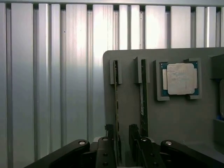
From the viewpoint of this photo, the holder @ (175, 122) is 20.3 cm away.
From where the picture was taken, the ram @ (116, 101) is about 18.3 cm away.
Measured from the camera, the square silver processor chip @ (181, 78) is 18.9 cm away.
The spot at pixel (75, 57) is at a depth of 20.5 cm.
The z-distance from the camera to the spot at pixel (113, 34) is 20.7 cm.
The Euclidean distance from the ram @ (116, 101) to the square silver processor chip @ (181, 78) measures 9.4 cm.
